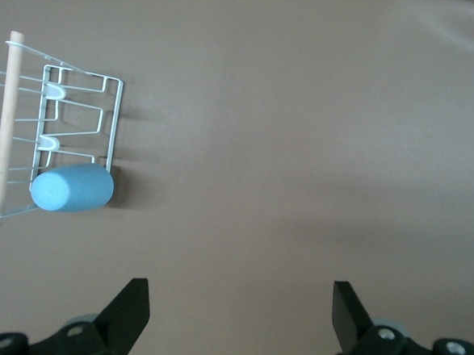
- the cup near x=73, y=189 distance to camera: 0.425 m
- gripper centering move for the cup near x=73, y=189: left 0.246 m, up 0.027 m
